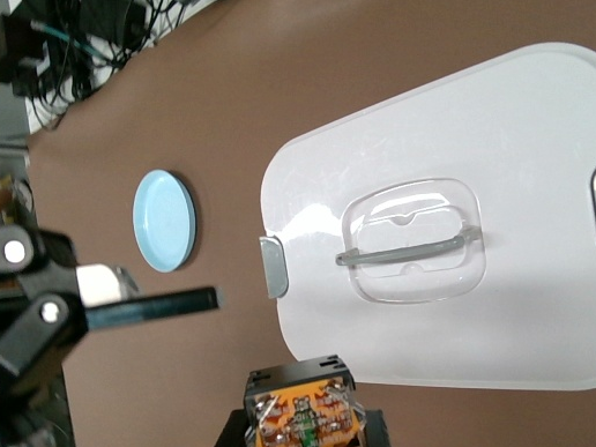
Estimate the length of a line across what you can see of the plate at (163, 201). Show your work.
Actual size: about 18.7 cm
Edge pixels: (164, 171), (164, 272)
Size in pixels = 272 - 171 = 101 px
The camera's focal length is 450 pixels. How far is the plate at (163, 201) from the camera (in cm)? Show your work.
Depth = focal length * actual size / size in pixels = 450 * 18.7 / 101 = 83.3 cm
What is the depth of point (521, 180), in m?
0.30
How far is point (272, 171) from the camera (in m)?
0.44
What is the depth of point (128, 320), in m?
0.20
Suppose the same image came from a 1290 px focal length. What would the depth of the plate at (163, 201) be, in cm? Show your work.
Depth = focal length * actual size / size in pixels = 1290 * 18.7 / 101 = 238.8 cm
